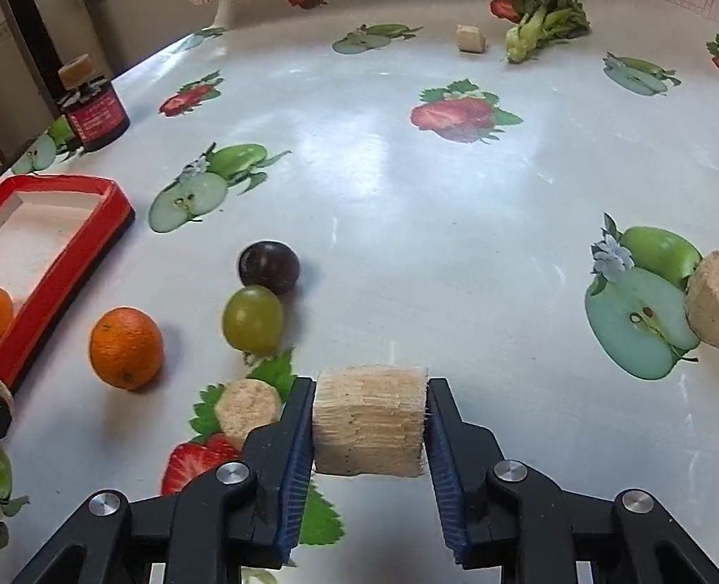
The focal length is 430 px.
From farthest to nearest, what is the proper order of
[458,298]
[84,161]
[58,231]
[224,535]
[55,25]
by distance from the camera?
[55,25] → [84,161] → [58,231] → [458,298] → [224,535]

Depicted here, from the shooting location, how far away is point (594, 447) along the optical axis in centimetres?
13.2

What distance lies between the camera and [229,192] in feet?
0.838

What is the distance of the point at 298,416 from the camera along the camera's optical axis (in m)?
0.100

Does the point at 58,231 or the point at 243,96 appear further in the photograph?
the point at 243,96

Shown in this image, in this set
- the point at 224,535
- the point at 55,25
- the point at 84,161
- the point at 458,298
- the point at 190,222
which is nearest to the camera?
the point at 224,535

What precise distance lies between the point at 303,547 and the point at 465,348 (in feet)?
0.316

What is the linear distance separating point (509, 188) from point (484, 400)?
0.120 metres

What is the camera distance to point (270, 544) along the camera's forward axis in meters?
0.064

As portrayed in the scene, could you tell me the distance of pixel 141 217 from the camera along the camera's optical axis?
259 millimetres

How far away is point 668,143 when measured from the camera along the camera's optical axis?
0.742ft

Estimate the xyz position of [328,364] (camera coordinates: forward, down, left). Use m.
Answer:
(0.171, 0.029, 0.012)

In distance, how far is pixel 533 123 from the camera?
0.832ft

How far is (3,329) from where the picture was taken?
0.205 m

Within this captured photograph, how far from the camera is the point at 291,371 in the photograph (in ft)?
0.564

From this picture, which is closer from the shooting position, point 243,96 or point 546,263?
point 546,263

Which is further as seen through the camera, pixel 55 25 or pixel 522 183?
pixel 55 25

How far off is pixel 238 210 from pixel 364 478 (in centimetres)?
16.7

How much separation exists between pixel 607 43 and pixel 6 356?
55.0 cm

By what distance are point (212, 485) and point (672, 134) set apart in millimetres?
329

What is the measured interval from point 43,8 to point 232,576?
2039 mm

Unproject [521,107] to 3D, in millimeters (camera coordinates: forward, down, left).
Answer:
(268, -128, -113)

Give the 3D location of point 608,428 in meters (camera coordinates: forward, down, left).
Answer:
(0.135, 0.051, -0.091)
